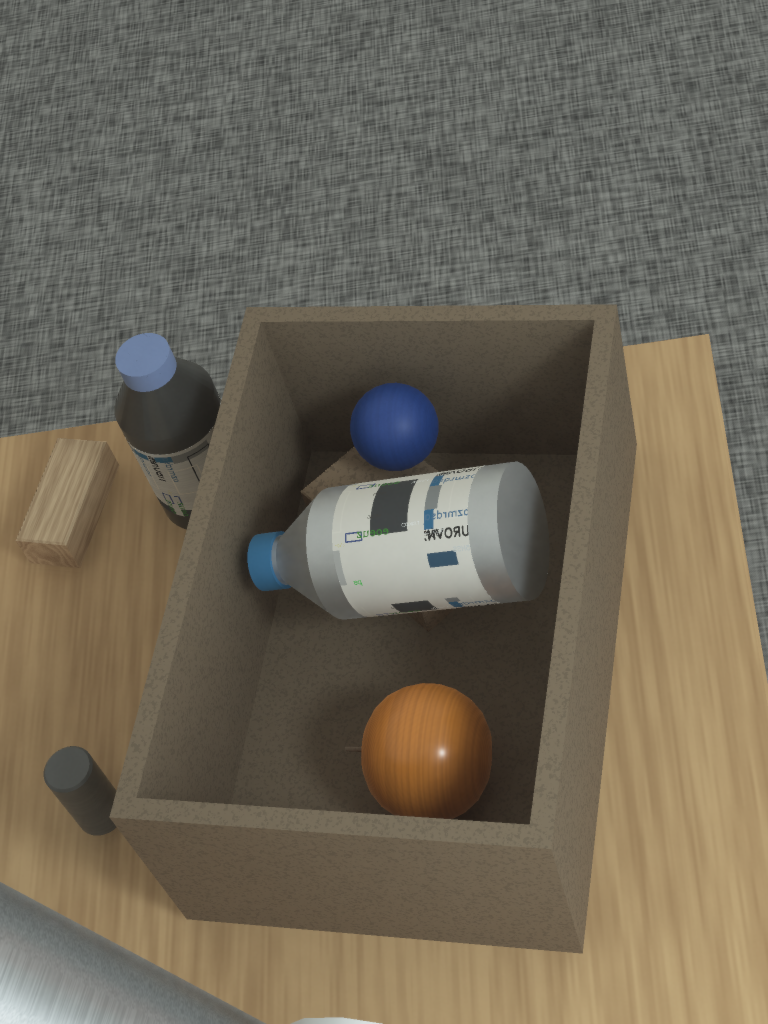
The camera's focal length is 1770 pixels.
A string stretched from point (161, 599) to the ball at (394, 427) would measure 182mm.
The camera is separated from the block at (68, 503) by 1026mm.
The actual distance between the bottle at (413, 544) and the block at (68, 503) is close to 267mm.
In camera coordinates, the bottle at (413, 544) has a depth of 847mm.
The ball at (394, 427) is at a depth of 923mm.
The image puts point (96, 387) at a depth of 2100mm.
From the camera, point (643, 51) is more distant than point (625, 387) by 1293mm.
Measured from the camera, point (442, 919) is 831mm away.
